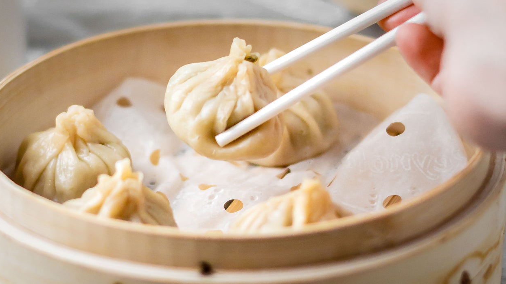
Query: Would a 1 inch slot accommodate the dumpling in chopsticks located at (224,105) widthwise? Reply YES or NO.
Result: NO.
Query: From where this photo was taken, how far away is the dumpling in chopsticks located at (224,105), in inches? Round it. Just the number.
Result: 20
